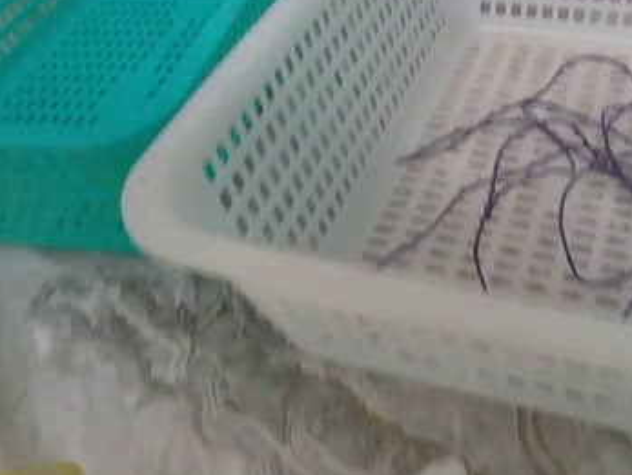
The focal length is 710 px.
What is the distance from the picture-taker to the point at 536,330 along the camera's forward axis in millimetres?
180

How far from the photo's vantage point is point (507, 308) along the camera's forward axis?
186mm

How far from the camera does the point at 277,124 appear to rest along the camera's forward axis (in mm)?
309

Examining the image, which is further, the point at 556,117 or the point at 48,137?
the point at 556,117

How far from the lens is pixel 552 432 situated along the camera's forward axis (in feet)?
0.884

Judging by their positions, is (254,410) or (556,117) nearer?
(254,410)

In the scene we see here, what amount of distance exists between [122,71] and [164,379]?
26.3 cm

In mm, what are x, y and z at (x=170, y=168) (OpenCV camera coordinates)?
(-50, -24, 254)

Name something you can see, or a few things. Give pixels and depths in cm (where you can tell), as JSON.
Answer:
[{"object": "dark purple cable", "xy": [609, 177]}, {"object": "marbled table", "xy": [243, 403], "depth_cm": 30.6}, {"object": "white basket", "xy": [281, 239]}, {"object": "teal basket", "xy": [4, 40], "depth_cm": 52.4}]

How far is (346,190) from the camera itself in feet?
1.167

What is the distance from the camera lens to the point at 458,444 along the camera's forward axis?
0.274 m

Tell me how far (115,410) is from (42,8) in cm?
36.5

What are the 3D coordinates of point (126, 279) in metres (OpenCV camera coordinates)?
(-0.093, 0.021, 0.370)

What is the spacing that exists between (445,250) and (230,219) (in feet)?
0.362

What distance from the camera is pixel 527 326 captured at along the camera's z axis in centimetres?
18.0

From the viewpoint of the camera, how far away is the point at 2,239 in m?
0.390

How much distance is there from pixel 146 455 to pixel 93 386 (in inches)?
1.84

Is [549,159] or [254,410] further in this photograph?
[549,159]
